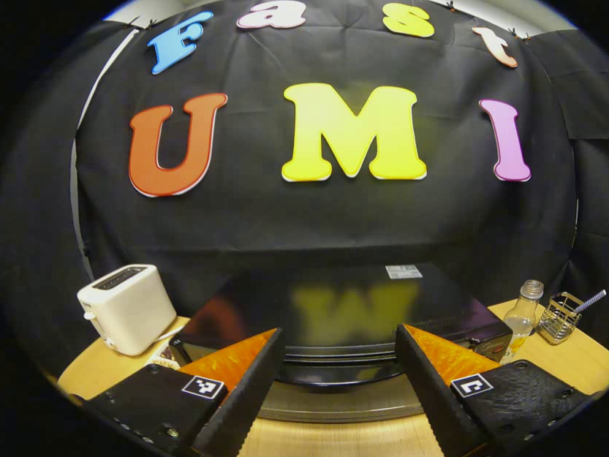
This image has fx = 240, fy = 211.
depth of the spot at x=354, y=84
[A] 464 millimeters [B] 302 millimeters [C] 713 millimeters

A

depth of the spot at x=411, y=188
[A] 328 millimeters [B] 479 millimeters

B

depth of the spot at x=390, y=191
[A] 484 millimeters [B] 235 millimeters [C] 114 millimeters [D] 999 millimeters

A

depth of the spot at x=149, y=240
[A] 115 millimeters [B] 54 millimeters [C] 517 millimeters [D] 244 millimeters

C

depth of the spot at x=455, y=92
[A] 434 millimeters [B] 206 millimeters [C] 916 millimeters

A

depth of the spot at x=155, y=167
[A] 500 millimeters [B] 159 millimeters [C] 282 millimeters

A

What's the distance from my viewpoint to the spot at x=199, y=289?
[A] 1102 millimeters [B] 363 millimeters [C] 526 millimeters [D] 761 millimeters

C

